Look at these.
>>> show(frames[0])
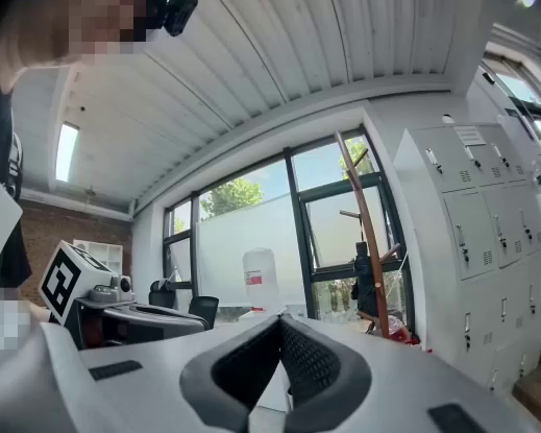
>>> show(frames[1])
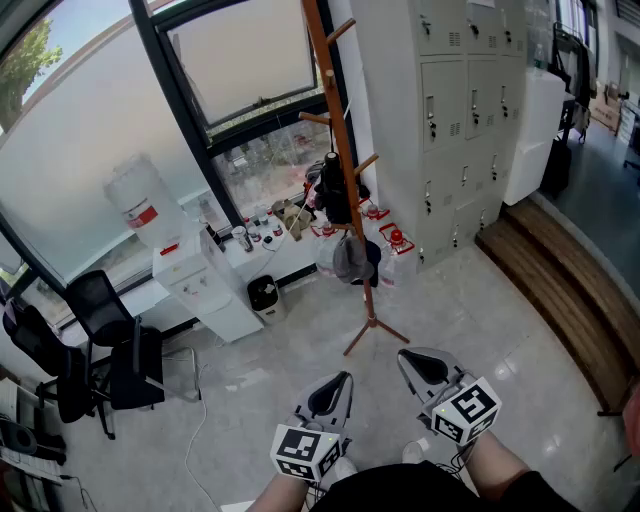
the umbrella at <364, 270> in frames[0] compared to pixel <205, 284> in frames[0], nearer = umbrella at <364, 270> in frames[0]
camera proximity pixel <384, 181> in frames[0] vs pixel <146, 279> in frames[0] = pixel <384, 181> in frames[0]
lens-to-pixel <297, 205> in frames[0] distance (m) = 1.61
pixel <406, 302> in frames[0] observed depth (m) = 0.96
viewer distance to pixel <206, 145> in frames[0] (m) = 2.03
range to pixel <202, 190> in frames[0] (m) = 2.44
